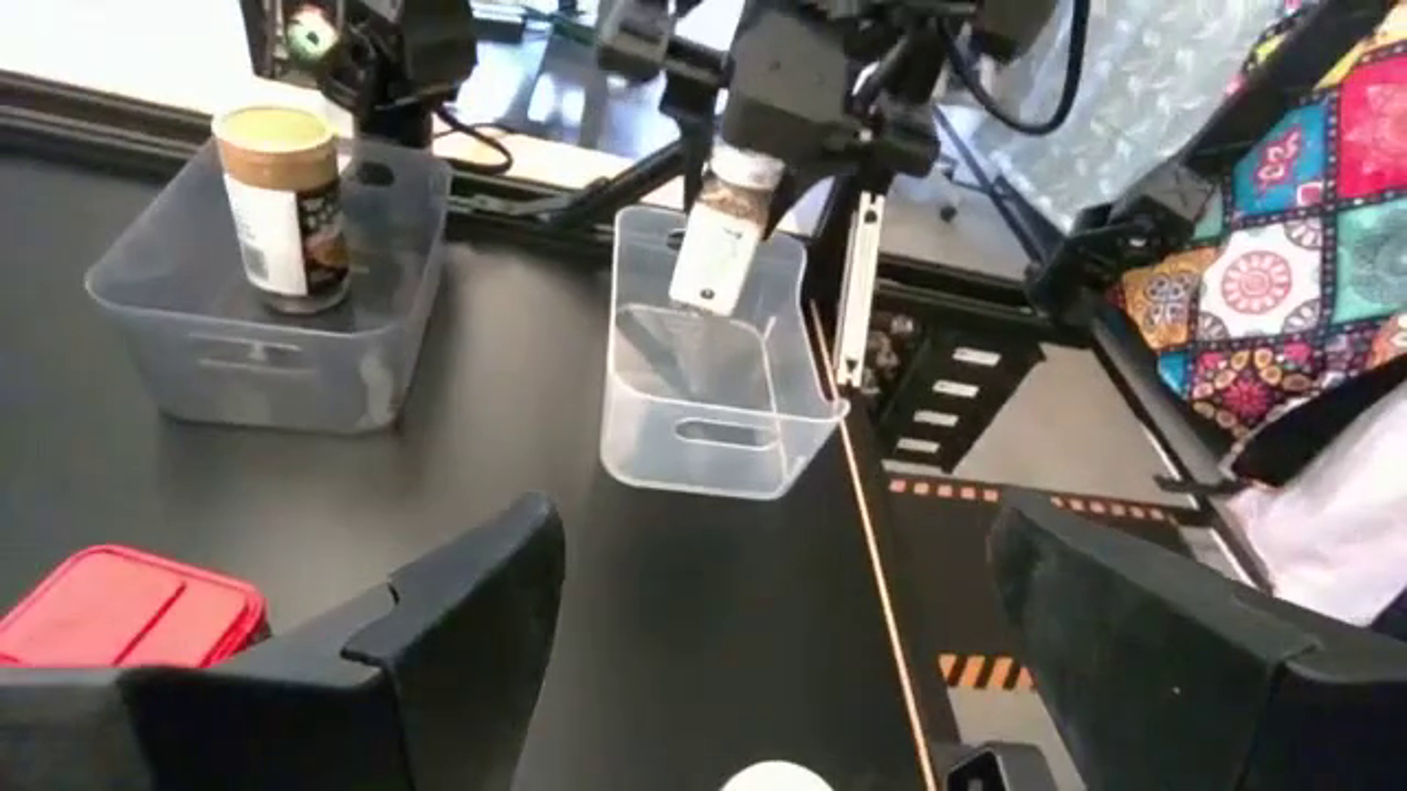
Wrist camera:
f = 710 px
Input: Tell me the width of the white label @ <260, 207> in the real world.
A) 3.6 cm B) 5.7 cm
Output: A
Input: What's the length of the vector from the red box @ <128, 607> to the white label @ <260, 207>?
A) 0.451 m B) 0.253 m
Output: B
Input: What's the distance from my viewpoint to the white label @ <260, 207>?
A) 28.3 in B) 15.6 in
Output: B
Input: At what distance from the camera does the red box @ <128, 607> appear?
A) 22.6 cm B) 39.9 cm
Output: A
